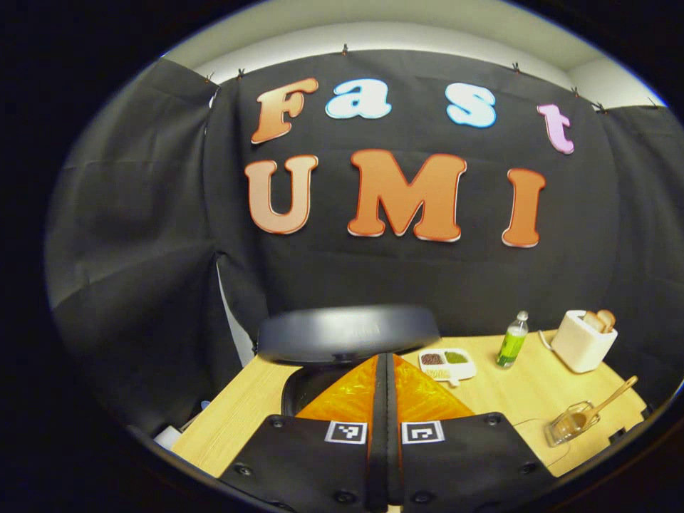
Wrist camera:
How far off is the surface at (x=323, y=229) from whoever took this picture?
(A) 330 mm
(B) 1186 mm
(C) 774 mm
(D) 505 mm
C

Distance between the surface at (x=435, y=395) and the table @ (x=530, y=392) please
(A) 575 mm
(B) 903 mm
A

How much farther off is the surface at (x=570, y=258) than the green bottle @ (x=513, y=340)?
(A) 87 mm
(B) 58 mm
A

Figure out whether the table @ (x=530, y=392) or the small divided dish @ (x=447, y=364) is nearer the camera.
(A) the small divided dish
(B) the table
B

Would you say the surface at (x=313, y=136) is behind the surface at (x=521, y=228), depth-wise, from the camera's view?
(A) Yes
(B) No
A

Between the surface at (x=435, y=395) and the surface at (x=311, y=171), what's closest to the camera?
(A) the surface at (x=435, y=395)
(B) the surface at (x=311, y=171)
A

From where this photo was taken, how far away is the surface at (x=506, y=311)?
(A) 649 mm
(B) 311 mm
(C) 149 mm
A

